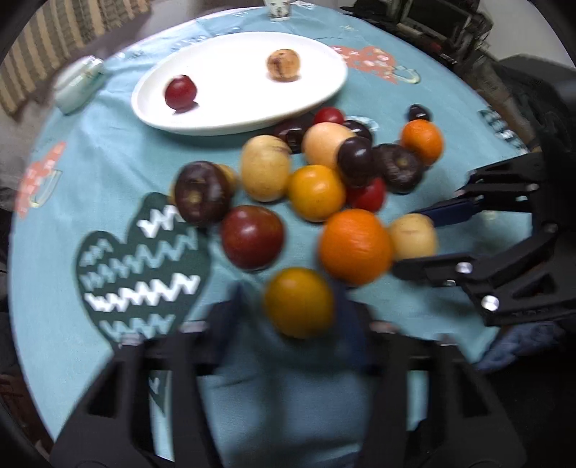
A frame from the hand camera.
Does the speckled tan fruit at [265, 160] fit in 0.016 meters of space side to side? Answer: No
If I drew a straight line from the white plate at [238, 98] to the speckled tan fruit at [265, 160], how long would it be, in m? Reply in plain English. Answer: The white plate at [238, 98] and the speckled tan fruit at [265, 160] sit about 0.129 meters from each other.
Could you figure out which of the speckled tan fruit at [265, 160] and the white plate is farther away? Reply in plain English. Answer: Of the speckled tan fruit at [265, 160] and the white plate, the more remote from the camera is the white plate.
